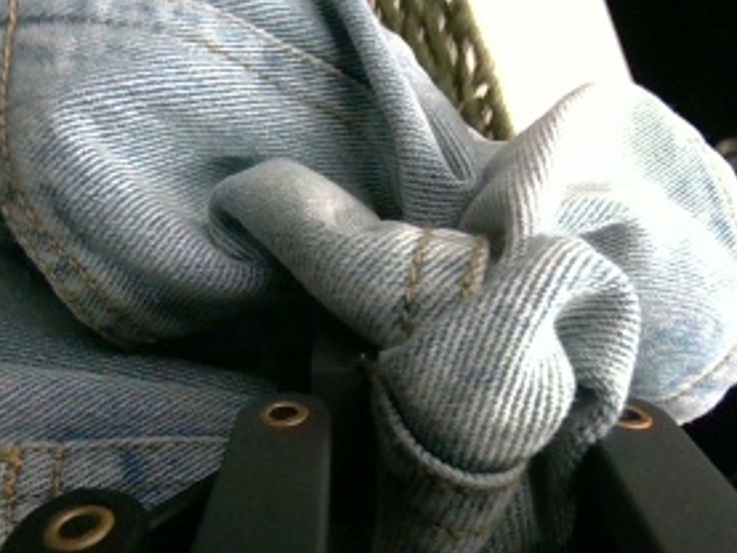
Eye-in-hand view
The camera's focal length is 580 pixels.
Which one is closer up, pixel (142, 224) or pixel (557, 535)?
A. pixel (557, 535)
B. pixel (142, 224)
A.
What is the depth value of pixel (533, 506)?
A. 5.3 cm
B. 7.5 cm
B.
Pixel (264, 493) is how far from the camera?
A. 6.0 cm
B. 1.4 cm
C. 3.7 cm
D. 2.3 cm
A.
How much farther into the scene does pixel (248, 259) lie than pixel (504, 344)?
2.9 cm
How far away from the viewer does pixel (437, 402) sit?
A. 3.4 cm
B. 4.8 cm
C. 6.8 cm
C.
